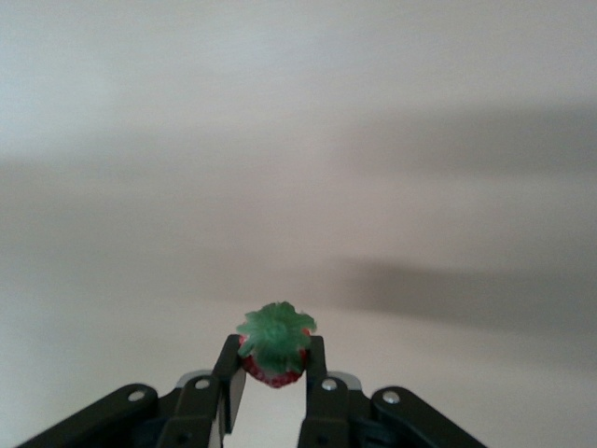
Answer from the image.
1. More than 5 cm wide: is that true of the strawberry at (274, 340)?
Nope.
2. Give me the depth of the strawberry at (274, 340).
About 13.3 cm.
